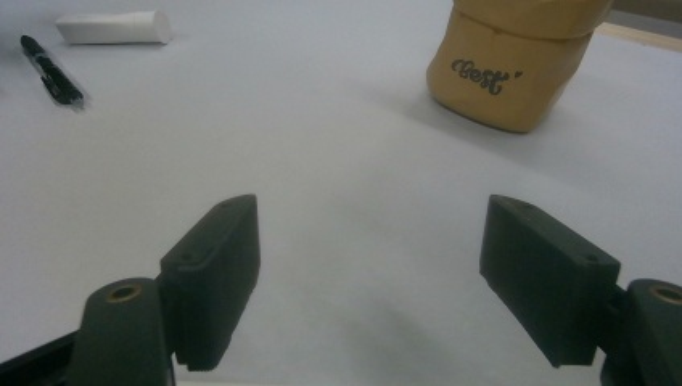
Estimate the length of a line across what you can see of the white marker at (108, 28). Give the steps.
Actual span: about 9.2 cm
Edge pixels: (58, 30), (169, 26)
Span in pixels = sqrt((169 - 58)^2 + (30 - 26)^2) = 111 px
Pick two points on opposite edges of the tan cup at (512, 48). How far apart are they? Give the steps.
Actual span: about 7.3 cm
Edge pixels: (447, 23), (573, 72)
Span in pixels = sqrt((573 - 447)^2 + (72 - 23)^2) = 135 px
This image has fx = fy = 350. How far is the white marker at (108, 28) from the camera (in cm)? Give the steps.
Depth = focal length * actual span / span in pixels = 350 * 9.2 / 111 = 29.0 cm
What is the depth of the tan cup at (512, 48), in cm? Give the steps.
Depth = focal length * actual span / span in pixels = 350 * 7.3 / 135 = 18.9 cm
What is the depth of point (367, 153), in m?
0.20
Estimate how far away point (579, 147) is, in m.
0.21
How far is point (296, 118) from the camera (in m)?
0.23
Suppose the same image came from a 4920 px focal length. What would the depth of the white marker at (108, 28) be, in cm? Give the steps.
Depth = focal length * actual span / span in pixels = 4920 * 9.2 / 111 = 407.8 cm
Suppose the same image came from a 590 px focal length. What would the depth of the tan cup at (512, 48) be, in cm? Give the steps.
Depth = focal length * actual span / span in pixels = 590 * 7.3 / 135 = 31.9 cm
